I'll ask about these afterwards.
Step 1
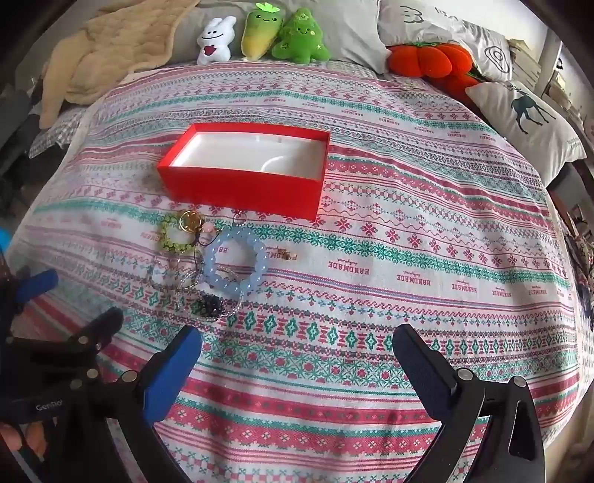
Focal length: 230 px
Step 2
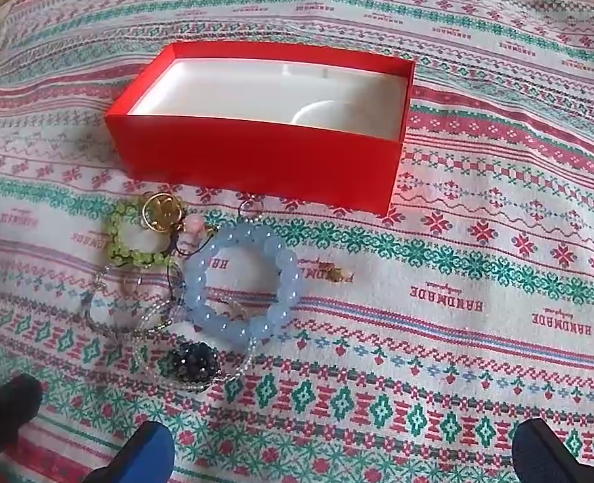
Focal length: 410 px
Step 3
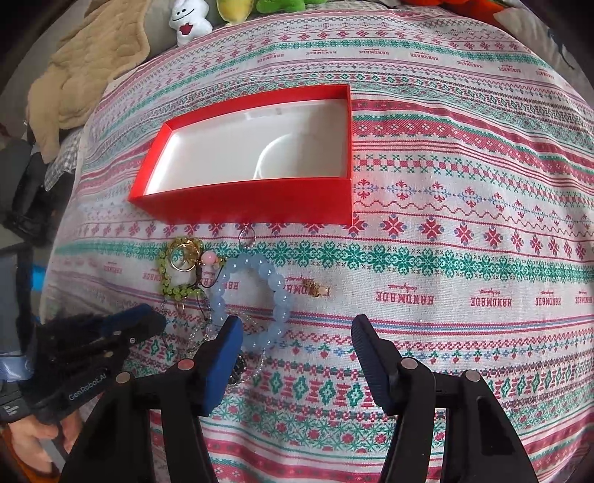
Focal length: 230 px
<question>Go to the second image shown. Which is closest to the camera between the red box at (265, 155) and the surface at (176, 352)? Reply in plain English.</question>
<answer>For the red box at (265, 155) versus the surface at (176, 352), closer to the camera is the surface at (176, 352).</answer>
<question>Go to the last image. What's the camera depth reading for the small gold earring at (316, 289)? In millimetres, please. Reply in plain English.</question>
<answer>The camera depth at the small gold earring at (316, 289) is 153 mm.</answer>
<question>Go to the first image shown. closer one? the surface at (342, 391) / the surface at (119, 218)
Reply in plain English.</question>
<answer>Of the surface at (342, 391) and the surface at (119, 218), the camera is closer to the surface at (342, 391).</answer>
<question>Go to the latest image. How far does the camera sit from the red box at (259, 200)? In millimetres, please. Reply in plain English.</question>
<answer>Looking through the camera, the red box at (259, 200) is about 141 mm away.</answer>
